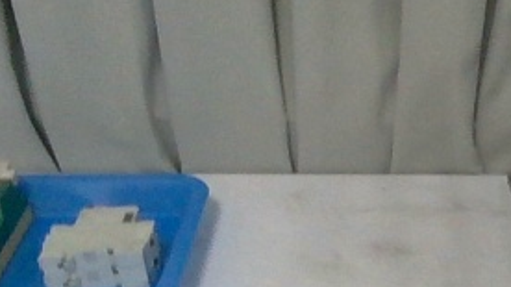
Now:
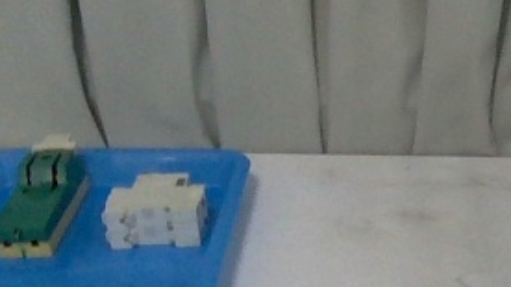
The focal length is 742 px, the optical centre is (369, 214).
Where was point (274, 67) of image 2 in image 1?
[234, 84]
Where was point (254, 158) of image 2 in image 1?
[215, 181]
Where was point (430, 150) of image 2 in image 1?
[408, 170]
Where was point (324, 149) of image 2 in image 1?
[294, 167]
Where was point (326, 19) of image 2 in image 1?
[290, 31]
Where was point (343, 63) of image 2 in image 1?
[309, 79]
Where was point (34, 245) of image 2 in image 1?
out of view
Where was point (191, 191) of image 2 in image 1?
[139, 229]
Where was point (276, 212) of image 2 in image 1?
[237, 245]
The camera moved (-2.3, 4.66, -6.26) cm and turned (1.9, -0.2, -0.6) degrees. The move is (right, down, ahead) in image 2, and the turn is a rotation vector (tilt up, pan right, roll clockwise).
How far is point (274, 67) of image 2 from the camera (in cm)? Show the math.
Match in image 1: (234, 84)
Lens distortion: small
Without the rotation = (234, 84) rotated by (-1.9, 0.2, 0.6) degrees = (239, 108)
Parallax in y = 108 - 67 = 41 px
Pixels from centre = 108 - 214 = -106 px
Depth = (focal length * move down - pixels from centre * move ahead) / parallax = (742 * 4.66 - (-106) * (-6.26)) / 41 = (3457.72 - 663.56) / 41 = 2794.16 / 41 = 68.2 cm
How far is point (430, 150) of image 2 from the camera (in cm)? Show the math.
Match in image 1: (408, 170)
Lens distortion: small
Without the rotation = (408, 170) rotated by (-1.9, 0.2, 0.6) degrees = (411, 195)
Parallax in y = 195 - 150 = 45 px
Pixels from centre = 195 - 214 = -19 px
Depth = (focal length * move down - pixels from centre * move ahead) / parallax = (742 * 4.66 - (-19) * (-6.26)) / 45 = (3457.72 - 118.94) / 45 = 3338.78 / 45 = 74.2 cm
